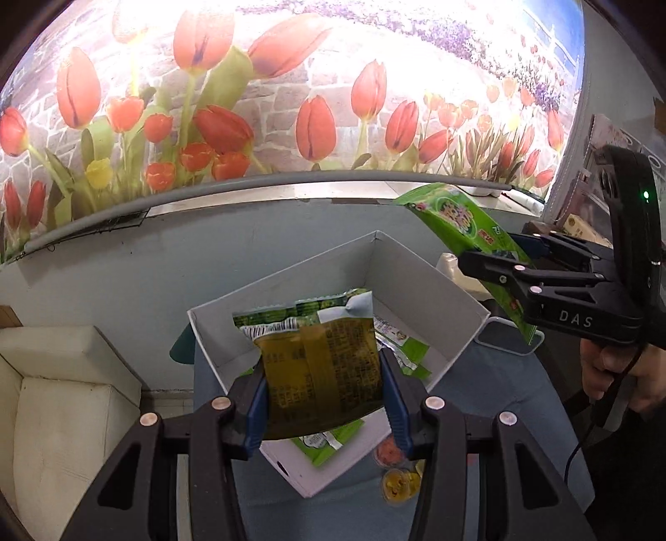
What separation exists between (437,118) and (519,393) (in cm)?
48.7

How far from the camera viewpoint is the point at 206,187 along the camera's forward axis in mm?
311

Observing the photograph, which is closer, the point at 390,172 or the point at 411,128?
the point at 411,128

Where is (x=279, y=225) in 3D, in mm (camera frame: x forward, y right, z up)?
(434, -88, 110)

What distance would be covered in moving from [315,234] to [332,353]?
386 millimetres

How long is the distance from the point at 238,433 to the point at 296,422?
0.03 metres

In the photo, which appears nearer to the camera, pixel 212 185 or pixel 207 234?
pixel 212 185

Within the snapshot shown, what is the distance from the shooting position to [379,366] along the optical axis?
0.334ft

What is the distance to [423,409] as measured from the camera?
72 millimetres

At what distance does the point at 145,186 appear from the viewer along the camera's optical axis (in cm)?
27.6

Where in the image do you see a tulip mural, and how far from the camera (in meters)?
(291,104), 0.277 meters

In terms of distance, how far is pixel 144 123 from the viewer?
0.22 metres

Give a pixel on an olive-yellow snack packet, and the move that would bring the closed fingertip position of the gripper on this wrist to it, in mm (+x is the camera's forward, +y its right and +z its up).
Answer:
(322, 374), offset (-34, -2, 1)

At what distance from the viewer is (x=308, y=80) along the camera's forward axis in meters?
0.26

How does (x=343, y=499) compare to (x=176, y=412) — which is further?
(x=176, y=412)

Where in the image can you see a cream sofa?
(54, 399)

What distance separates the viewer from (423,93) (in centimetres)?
30.3

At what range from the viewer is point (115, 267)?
0.38m

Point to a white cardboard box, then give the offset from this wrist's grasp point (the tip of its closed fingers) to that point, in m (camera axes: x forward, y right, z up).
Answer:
(416,287), offset (0.227, 0.127, 0.036)

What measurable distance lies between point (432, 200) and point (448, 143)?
1.063 feet

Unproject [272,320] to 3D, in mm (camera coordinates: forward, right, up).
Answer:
(105, -24, -14)
